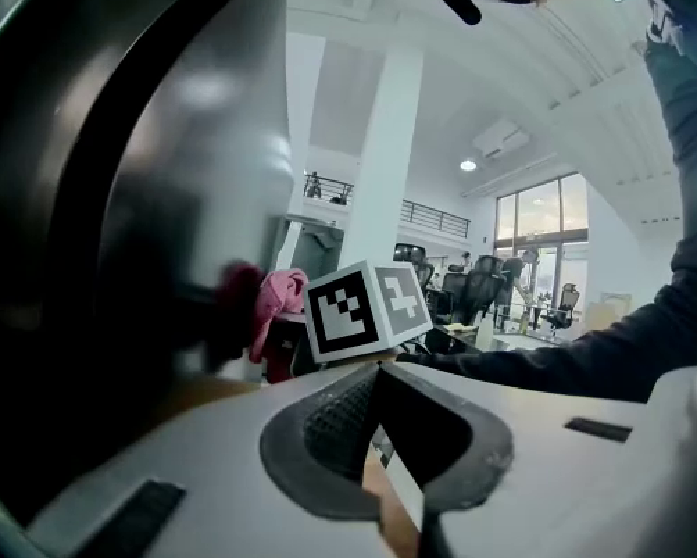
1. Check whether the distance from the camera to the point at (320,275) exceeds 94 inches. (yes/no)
no
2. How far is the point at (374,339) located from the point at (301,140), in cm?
It's about 355.7 centimeters.
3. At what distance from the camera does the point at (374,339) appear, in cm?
12.4 centimeters or so.
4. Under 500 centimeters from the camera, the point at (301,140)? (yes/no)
yes
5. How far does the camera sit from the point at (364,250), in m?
Around 0.882 meters.
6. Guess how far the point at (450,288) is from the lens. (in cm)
I'd estimate 285.6 centimeters.
